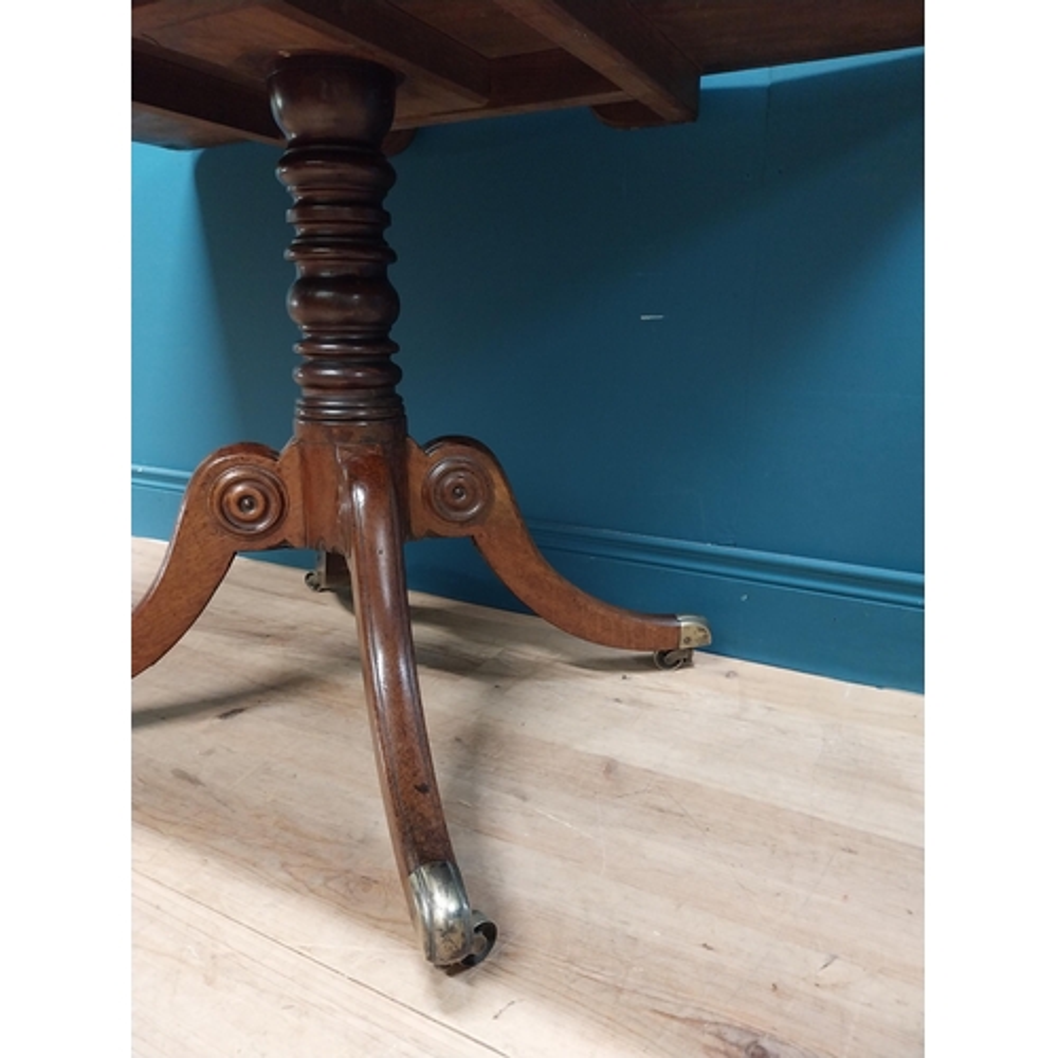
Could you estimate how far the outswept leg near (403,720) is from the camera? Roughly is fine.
approximately 118 centimeters
